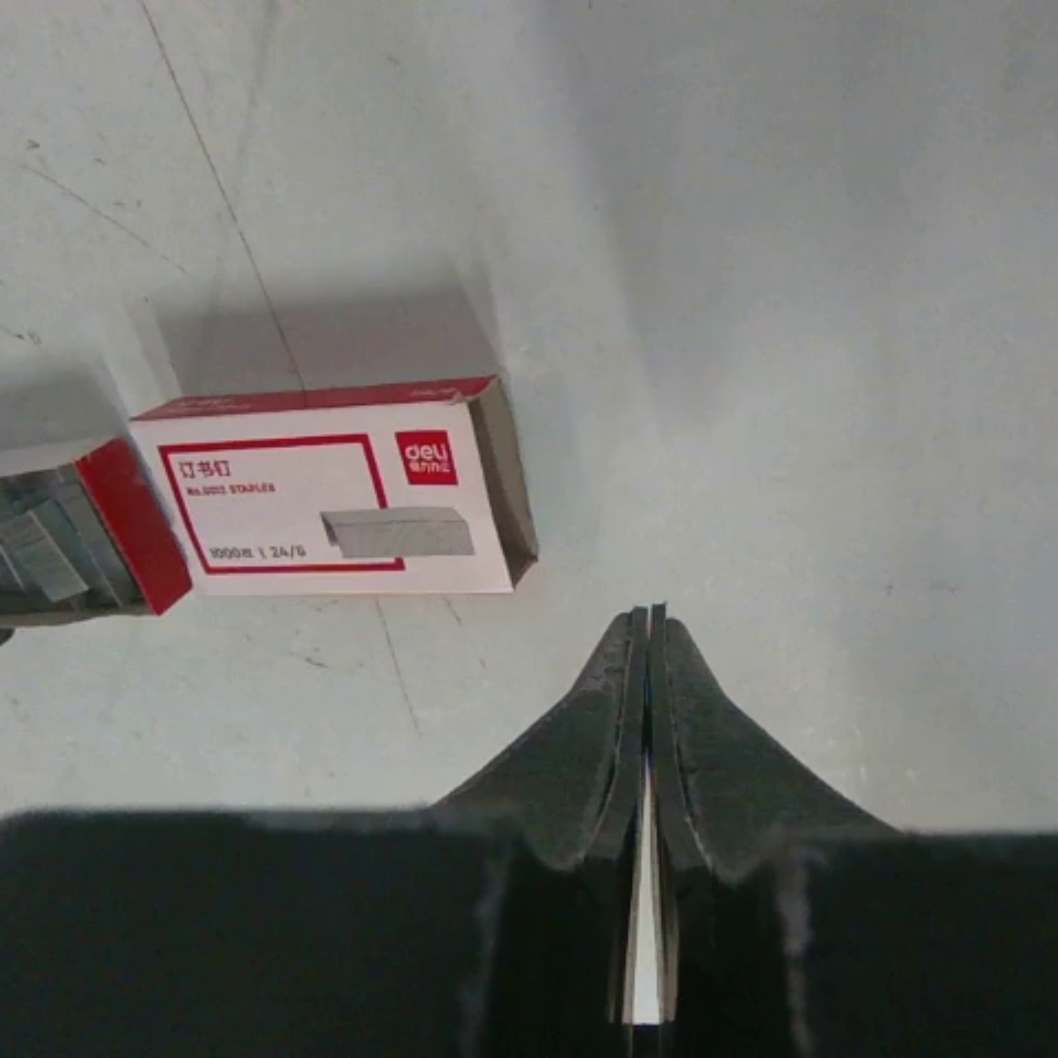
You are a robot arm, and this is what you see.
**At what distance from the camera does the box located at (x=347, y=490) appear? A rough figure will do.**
The depth is 17 cm.

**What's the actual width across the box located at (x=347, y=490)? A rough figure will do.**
4 cm

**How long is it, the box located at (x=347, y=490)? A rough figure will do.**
It's 7 cm long.

